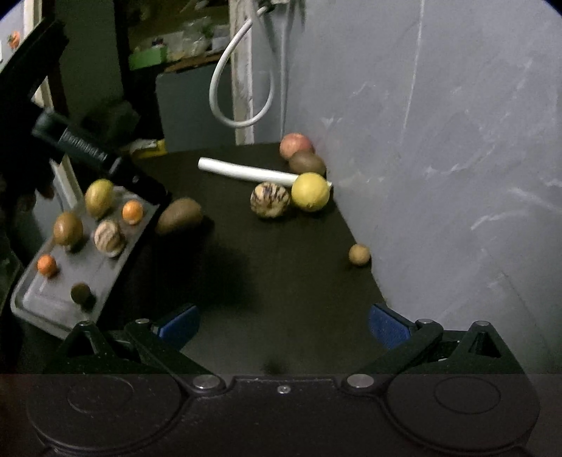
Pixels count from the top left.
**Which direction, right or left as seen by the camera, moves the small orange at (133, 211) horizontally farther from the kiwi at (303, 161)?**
left

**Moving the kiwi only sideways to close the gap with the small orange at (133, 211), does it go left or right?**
left

